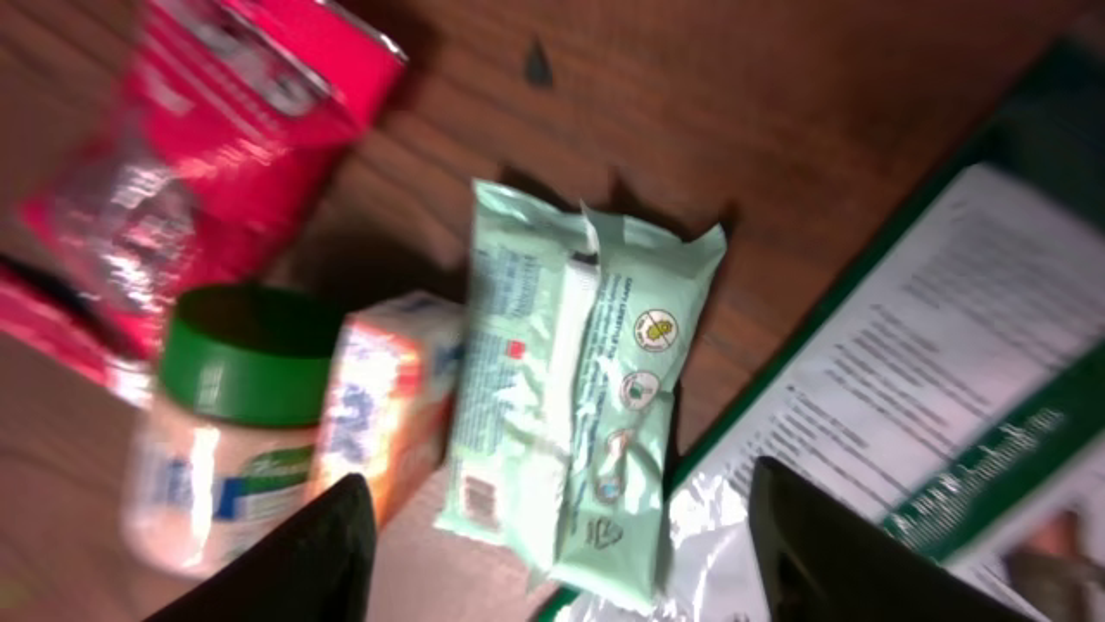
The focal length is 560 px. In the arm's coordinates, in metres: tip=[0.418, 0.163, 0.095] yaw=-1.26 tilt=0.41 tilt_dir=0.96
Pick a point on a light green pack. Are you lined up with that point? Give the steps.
Light green pack: at (579, 406)
Where the gripper would land: (617, 393)
Gap right in the image ≈ -0.012 m
Gap up in the image ≈ -0.006 m
Image right, in the arm's axes = (cos(yaw), sin(yaw)) = (cos(-1.26), sin(-1.26)) = (0.306, -0.952)
Image up, in the arm's axes = (-sin(yaw), cos(yaw)) = (0.952, 0.306)
Move = gap right × image right + gap up × image up = -0.012 × (0.306, -0.952) + (-0.006) × (0.952, 0.306) = (-0.009, 0.010) m
New position = tip + move = (0.418, 0.163) + (-0.009, 0.010) = (0.409, 0.173) m
Length of the move = √((-0.009)² + 0.010²) = 0.013 m
Lined up (within 0.02 m)? 0.013 < 0.02, so yes
